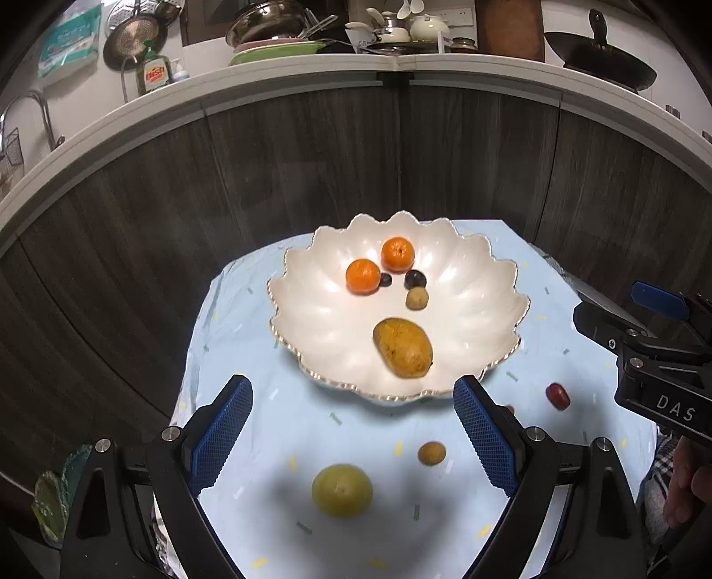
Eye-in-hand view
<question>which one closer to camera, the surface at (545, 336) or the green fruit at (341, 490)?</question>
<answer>The green fruit at (341, 490).</answer>
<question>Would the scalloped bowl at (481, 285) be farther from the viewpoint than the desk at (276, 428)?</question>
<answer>Yes.</answer>
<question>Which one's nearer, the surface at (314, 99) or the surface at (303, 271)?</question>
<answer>The surface at (303, 271).</answer>
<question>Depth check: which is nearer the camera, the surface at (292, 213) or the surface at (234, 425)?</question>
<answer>The surface at (234, 425).</answer>
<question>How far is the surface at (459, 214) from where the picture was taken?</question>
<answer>23.2 inches.</answer>
